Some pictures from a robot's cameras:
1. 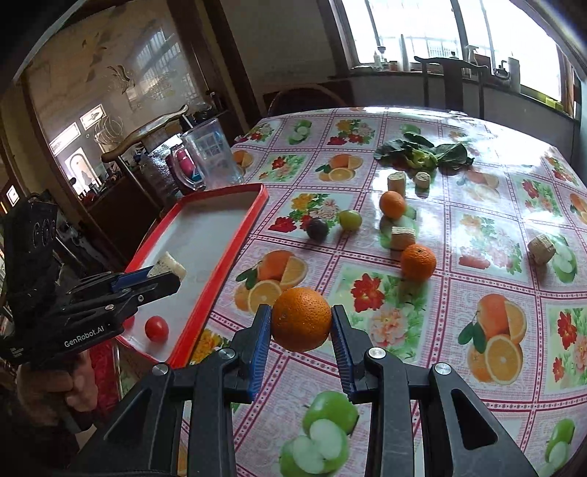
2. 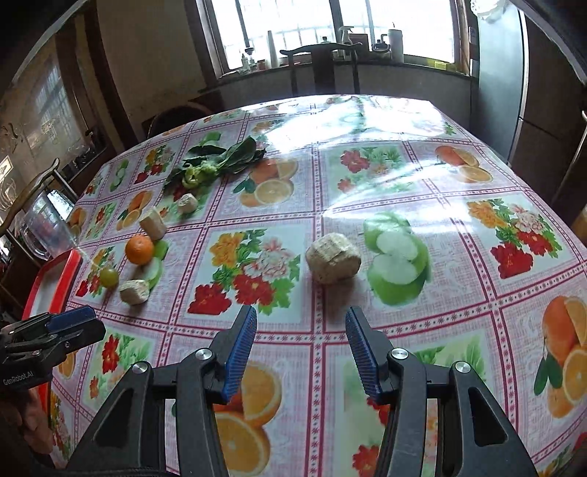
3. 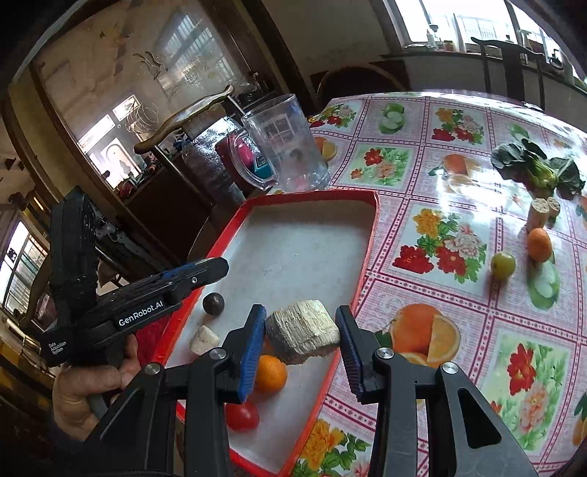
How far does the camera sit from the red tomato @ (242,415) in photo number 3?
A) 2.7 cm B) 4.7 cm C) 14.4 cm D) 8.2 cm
C
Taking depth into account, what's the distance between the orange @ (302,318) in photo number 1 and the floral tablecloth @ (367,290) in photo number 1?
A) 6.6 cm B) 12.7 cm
B
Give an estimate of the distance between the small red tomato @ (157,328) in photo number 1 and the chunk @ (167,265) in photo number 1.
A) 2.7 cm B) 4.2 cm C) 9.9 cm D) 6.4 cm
C
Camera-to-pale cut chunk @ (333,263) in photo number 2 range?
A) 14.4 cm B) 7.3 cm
A
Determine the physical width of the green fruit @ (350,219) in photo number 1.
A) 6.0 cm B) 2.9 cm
B
